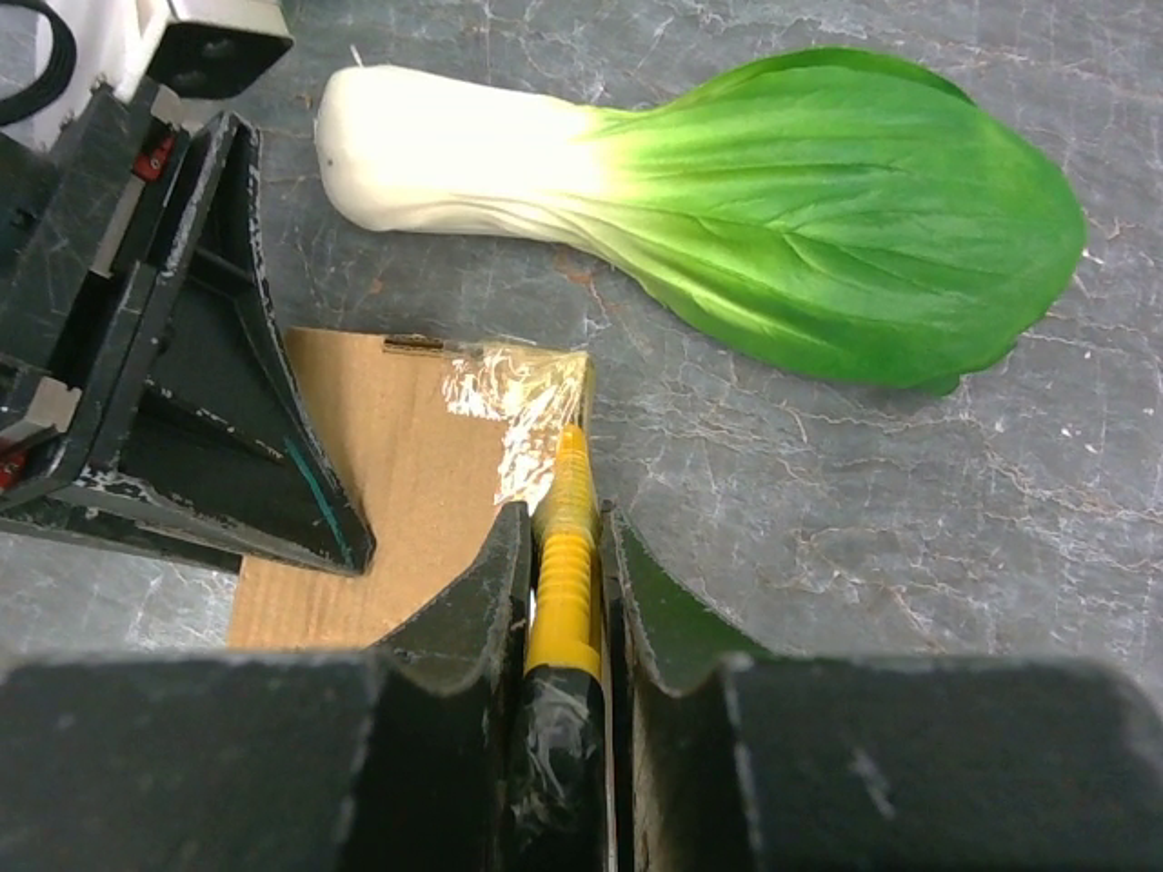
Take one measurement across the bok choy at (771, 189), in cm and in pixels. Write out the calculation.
Physical span ~ 21.2 cm
Edge pixels: (413, 69), (1063, 288)
Span in the image = sqrt((1063 - 413)**2 + (288 - 69)**2) = 686 px
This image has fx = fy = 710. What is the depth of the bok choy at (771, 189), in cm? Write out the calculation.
Distance from the camera = focal length * physical span / span in the image = 710 * 21.2 / 686 = 21.9 cm
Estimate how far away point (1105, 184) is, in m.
0.285
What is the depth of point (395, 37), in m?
0.290
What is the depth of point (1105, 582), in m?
0.253
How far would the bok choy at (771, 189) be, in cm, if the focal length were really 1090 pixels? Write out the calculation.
Distance from the camera = focal length * physical span / span in the image = 1090 * 21.2 / 686 = 33.7 cm
